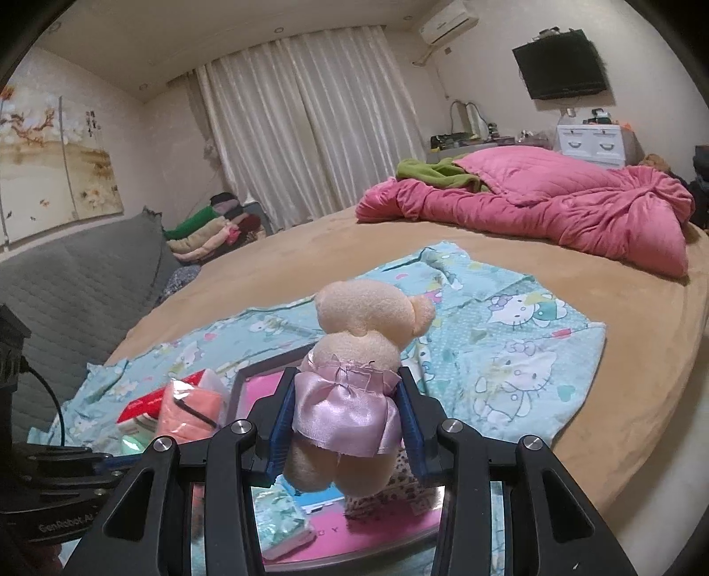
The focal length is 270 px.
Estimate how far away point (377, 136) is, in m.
2.658
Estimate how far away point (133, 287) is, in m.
1.106
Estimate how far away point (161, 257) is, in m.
1.501
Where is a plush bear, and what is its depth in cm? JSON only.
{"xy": [345, 442], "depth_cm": 8.6}
